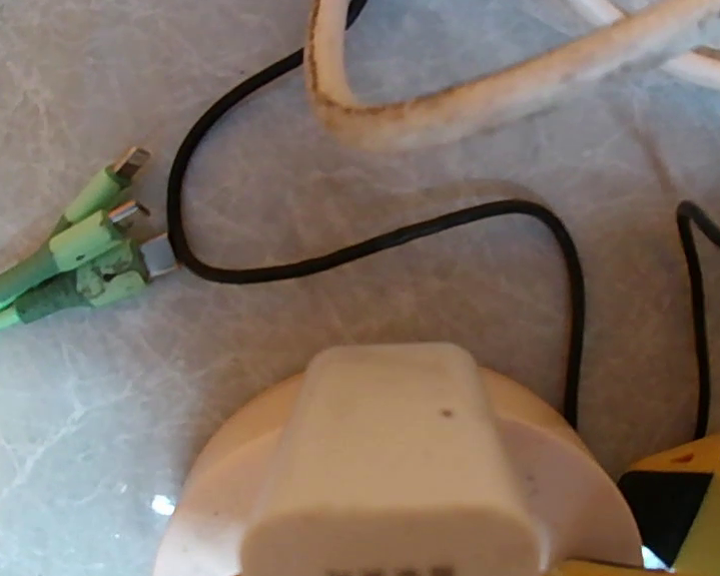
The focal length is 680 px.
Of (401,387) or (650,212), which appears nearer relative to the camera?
(401,387)

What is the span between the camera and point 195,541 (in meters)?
0.12

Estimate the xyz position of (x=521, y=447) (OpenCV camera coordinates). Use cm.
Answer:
(2.7, 2.7, 11.1)

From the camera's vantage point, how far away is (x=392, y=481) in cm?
6.0

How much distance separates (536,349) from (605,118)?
5.1cm

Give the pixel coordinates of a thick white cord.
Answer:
[599, 59]

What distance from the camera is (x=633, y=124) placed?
0.13 m

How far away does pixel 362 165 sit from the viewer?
13.3 cm

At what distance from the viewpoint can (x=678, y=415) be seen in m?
0.14

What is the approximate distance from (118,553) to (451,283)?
0.10 metres

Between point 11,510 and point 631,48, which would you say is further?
point 11,510

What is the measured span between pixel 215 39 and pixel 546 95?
2.84 inches

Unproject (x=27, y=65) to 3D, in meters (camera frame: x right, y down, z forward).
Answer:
(-0.073, -0.047, 0.126)

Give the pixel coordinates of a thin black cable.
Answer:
(256, 80)

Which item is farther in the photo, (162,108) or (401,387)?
(162,108)

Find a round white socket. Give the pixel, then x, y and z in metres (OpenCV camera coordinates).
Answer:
(559, 460), at (0.035, 0.030, 0.112)

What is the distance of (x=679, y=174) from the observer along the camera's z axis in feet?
0.44

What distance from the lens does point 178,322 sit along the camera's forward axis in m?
0.14

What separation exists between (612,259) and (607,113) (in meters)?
0.03

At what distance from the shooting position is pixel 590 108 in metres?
0.13
